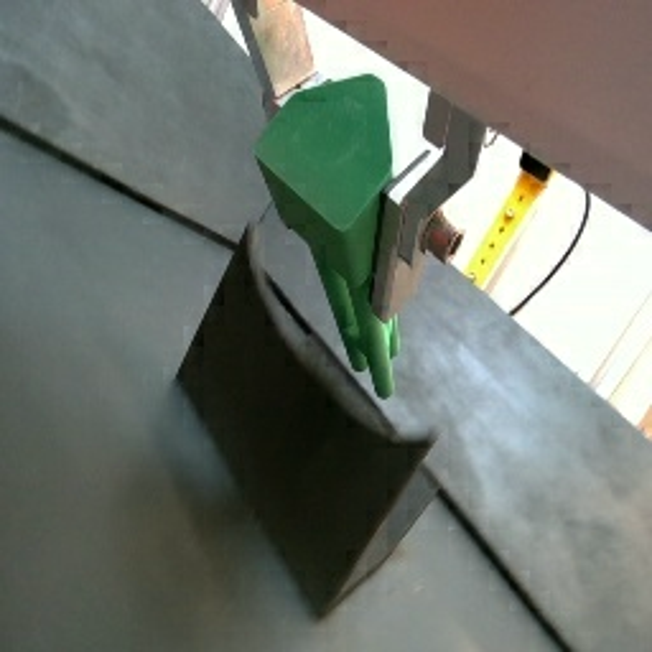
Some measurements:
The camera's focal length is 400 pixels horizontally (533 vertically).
[request] Between the spot at pixel (253, 44) and the spot at pixel (474, 296), which is nearer the lens?
[reply] Pretty sure it's the spot at pixel (253, 44).
[request] Along the viewing direction, how far away is the spot at pixel (92, 523)?
[reply] 12.7 centimetres, roughly.
[request] Would you say the spot at pixel (146, 90) sits under 82 centimetres away from the camera? True or false?
[reply] True
[request] How much further from the camera does the spot at pixel (29, 329) appear to be than the spot at pixel (352, 253)?
[reply] The spot at pixel (29, 329) is 5.2 centimetres farther back.
